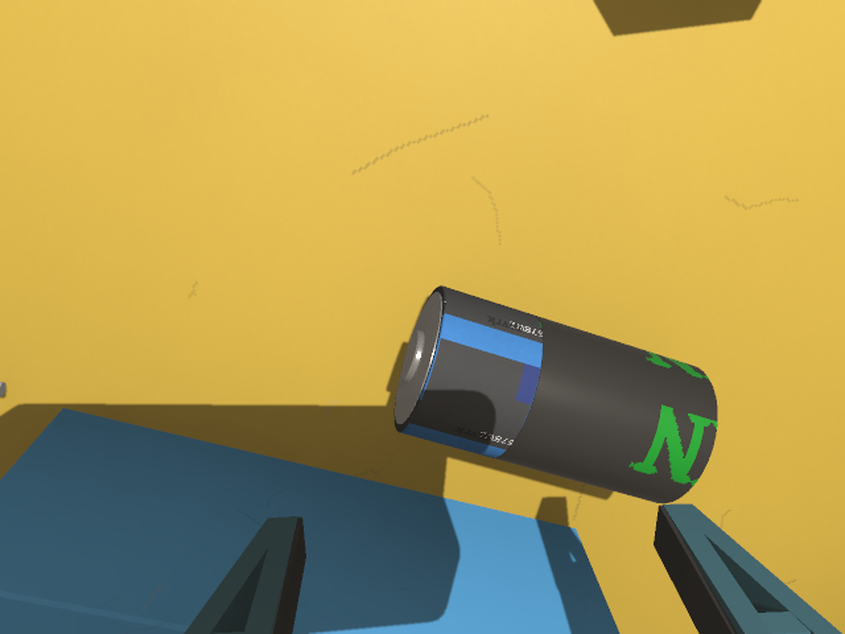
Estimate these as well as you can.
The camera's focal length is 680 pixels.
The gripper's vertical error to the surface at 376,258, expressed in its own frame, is 2.9 centimeters up.
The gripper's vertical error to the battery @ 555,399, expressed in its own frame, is 1.2 centimeters up.
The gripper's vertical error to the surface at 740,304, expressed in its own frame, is 1.8 centimeters up.
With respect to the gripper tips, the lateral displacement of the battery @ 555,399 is 1.3 centimeters right.
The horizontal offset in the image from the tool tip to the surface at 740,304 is 5.4 centimeters right.
